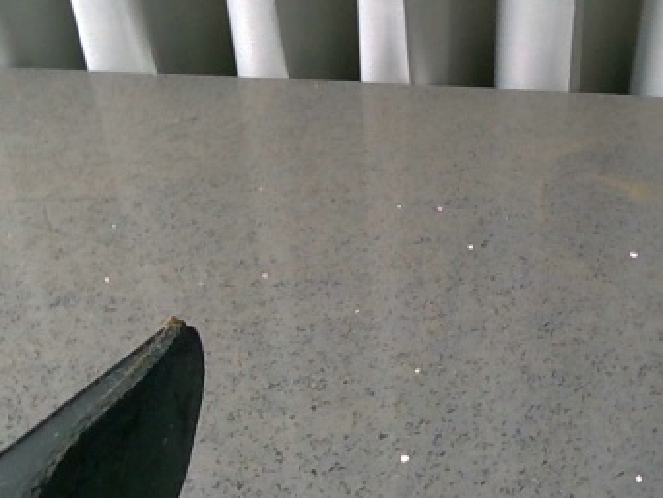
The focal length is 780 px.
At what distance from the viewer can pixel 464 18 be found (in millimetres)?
692

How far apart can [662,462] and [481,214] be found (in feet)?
0.75

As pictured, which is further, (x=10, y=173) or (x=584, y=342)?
(x=10, y=173)

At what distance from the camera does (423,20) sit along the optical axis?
675mm

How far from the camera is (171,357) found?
0.10 meters

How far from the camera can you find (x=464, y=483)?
36.9cm

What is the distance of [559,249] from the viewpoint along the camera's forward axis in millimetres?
508

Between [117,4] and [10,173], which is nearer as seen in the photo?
[10,173]

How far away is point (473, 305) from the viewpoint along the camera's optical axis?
1.539ft

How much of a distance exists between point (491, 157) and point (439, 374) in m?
0.24

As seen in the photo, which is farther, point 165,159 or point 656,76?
point 656,76

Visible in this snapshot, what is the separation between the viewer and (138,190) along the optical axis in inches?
23.71

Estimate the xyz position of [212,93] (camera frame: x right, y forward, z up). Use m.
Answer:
(-0.110, 0.735, 0.146)

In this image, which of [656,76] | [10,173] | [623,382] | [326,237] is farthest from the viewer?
[656,76]

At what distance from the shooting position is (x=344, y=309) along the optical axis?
0.47 meters

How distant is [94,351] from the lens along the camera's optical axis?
1.517ft

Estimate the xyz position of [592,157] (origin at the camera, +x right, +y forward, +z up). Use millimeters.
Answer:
(211, 603, 73)

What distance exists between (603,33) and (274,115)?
31.0 cm

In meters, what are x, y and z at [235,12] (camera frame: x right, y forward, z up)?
(-0.088, 0.719, 0.219)

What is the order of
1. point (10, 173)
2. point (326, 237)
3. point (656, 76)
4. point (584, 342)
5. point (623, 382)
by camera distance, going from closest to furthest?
point (623, 382)
point (584, 342)
point (326, 237)
point (10, 173)
point (656, 76)

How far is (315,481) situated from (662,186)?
353 millimetres

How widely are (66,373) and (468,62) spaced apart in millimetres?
458

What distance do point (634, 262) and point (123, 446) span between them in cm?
46.2
